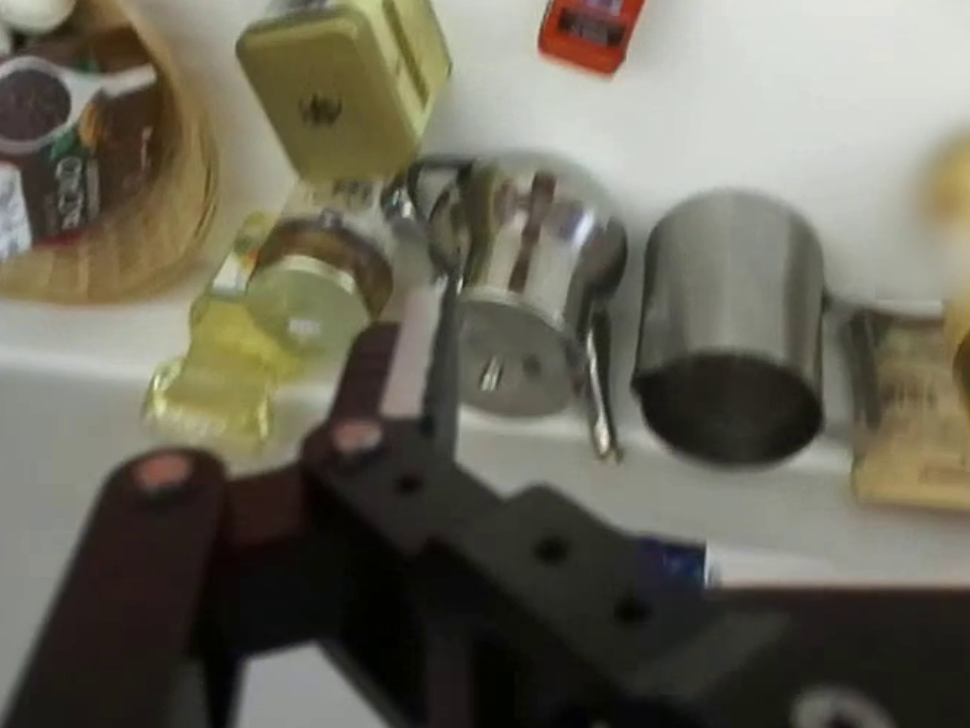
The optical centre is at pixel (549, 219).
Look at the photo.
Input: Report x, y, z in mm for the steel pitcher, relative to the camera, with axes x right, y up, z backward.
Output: (94, -50, -539)
